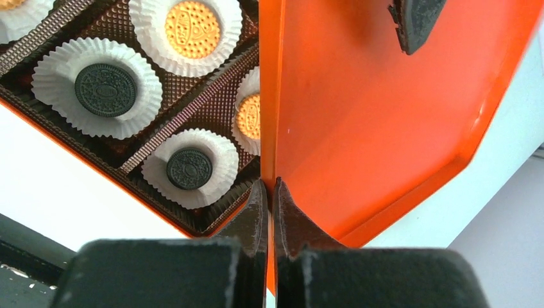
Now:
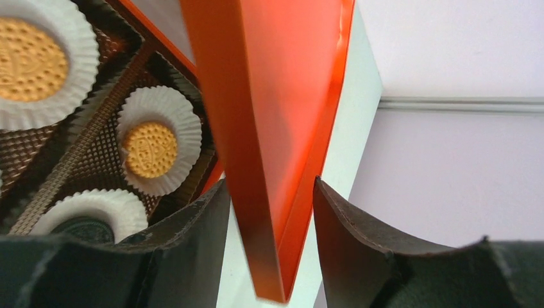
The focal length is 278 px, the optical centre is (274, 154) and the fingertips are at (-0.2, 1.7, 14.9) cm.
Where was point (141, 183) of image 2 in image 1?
[242, 139]
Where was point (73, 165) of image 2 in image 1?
[199, 106]
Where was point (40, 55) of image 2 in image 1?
[205, 28]
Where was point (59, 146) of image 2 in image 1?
[197, 92]
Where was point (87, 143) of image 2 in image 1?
[212, 93]
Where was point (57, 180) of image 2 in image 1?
[187, 113]
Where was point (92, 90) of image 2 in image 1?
[228, 58]
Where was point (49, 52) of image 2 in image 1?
[211, 27]
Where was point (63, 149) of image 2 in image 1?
[198, 94]
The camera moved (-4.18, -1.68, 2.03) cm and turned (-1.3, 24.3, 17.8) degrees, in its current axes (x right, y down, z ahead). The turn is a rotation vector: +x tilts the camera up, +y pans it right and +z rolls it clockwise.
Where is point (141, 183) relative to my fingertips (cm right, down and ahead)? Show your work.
In image 1: (242, 139)
Lens distortion: small
Corrected for the turn = (242, 139) rotated by (1.3, -24.3, -17.8) degrees = (105, 162)
Parallax in x = 105 − 141 = -36 px
Pixels from centre = 105 − 274 = -169 px
Depth = (focal length × move right − pixels from centre × move ahead) ÷ parallax = (278 × (-4.18) − (-169) × 2.03) ÷ (-36) = (-1162.04 − (-343.07)) ÷ (-36) = -818.97 ÷ (-36) = 22.7 cm
Right of the camera = (x − centre x) × depth ÷ focal length = (141 − 274) × 22.7 ÷ 278 = -10.9 cm
Down from the camera = (y − centre y) × depth ÷ focal length = (183 − 154) × 22.7 ÷ 278 = 2.4 cm
Offset = (right, down, depth) − fingertips = (-10.9, 2.4, 22.7) − (-0.2, 1.7, 14.9) = (-10.7, 0.7, 7.8) cm
Is that point where the fingertips would close? no
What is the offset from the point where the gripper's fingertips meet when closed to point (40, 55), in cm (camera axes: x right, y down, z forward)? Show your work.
In image 1: (205, 28)
Lens distortion: small, but the point shifts too little to triangulate reliably
Estimated depth ≈ 17.5 cm
Right of the camera ≈ -15.0 cm
Down from the camera ≈ -6.3 cm
Offset = (right, down, depth) − fingertips = (-15.0, -6.3, 17.5) − (-0.2, 1.7, 14.9) = (-14.8, -8.0, 2.6) cm
Is that point where the fingertips would close? no
